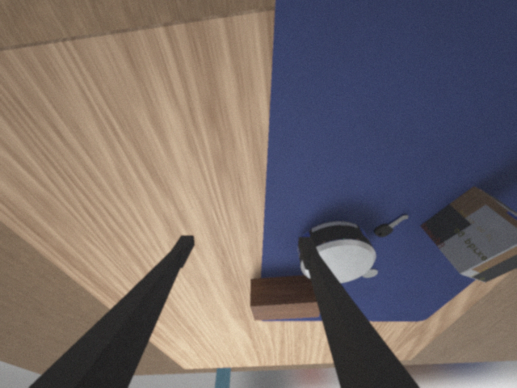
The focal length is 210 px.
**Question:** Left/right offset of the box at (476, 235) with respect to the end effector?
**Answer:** My estimate is 214 mm right.

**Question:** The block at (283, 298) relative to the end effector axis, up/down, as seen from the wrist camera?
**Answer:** Offset is 168 mm down.

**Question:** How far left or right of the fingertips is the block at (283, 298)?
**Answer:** 41 mm right, more or less.

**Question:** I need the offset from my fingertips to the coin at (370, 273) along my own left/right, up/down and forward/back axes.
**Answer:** 173 mm right, 148 mm down and 149 mm forward, gripper frame.

